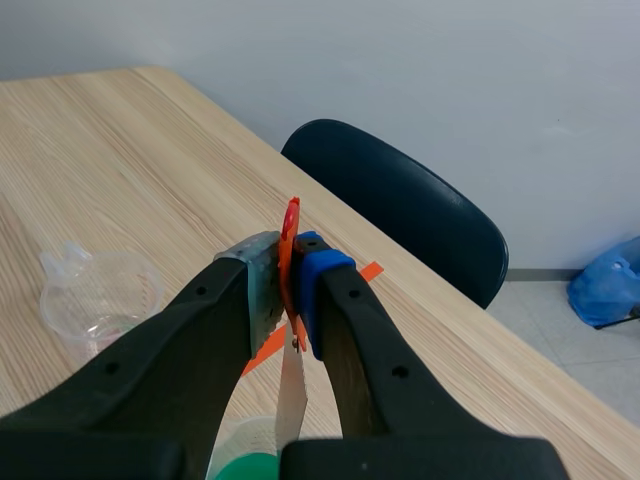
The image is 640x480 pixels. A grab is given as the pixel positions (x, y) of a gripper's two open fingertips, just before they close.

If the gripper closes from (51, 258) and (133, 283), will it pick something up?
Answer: Yes

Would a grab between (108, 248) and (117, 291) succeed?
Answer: Yes

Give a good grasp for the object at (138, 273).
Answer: [[45, 282], [142, 258]]

